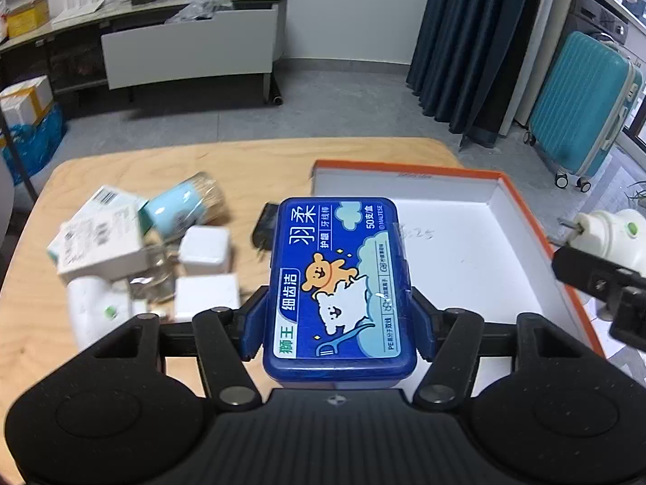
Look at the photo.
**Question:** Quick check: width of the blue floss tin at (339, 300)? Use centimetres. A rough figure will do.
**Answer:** about 6 centimetres

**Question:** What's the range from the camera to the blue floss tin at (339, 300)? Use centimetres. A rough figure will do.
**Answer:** about 13 centimetres

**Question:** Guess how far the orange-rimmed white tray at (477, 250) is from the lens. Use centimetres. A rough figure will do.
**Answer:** about 35 centimetres

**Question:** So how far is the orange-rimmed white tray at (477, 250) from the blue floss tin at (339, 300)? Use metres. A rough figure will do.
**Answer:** about 0.27 metres

